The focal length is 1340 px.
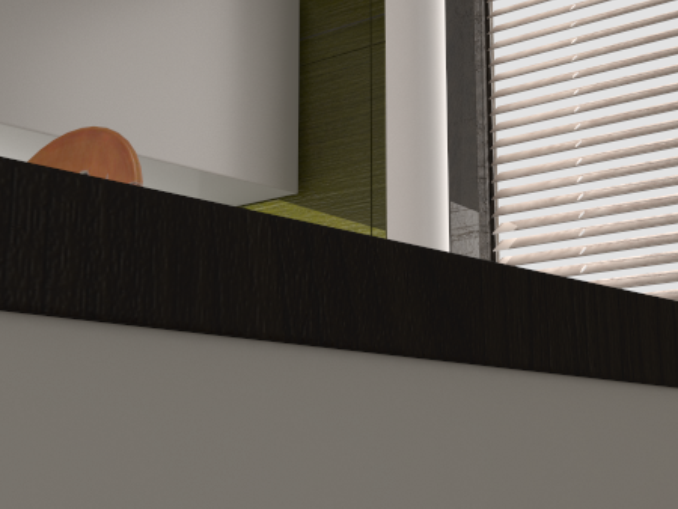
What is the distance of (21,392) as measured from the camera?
18.6 inches

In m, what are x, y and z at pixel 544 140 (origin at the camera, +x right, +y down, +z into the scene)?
(1.78, -0.99, 11.48)

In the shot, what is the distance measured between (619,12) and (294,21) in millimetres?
696

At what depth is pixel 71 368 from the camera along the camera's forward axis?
19.3 inches

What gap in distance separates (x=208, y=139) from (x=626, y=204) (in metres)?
0.81

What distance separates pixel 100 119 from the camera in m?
2.40

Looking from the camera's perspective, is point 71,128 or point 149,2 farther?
point 149,2

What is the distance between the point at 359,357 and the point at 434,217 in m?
2.13

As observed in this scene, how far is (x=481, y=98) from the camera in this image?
8.85ft

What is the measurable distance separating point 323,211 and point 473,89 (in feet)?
1.30

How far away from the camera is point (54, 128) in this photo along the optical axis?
2.33 metres

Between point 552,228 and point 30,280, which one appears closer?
point 30,280

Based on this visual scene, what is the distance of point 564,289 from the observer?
0.73m

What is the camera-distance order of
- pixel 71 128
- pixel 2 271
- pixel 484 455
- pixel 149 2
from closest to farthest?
pixel 2 271
pixel 484 455
pixel 71 128
pixel 149 2

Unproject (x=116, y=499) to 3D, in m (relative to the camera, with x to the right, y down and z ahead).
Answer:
(-0.08, 0.09, 0.50)

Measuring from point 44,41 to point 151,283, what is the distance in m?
1.91

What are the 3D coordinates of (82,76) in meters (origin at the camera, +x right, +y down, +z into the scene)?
(-0.46, -0.32, 2.38)

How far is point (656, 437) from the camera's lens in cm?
79

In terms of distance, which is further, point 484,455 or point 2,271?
point 484,455

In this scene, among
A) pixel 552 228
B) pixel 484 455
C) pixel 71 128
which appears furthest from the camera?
pixel 552 228

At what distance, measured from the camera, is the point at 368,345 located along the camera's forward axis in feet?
1.98

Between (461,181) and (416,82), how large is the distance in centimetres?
23

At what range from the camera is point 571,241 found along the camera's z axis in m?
11.4
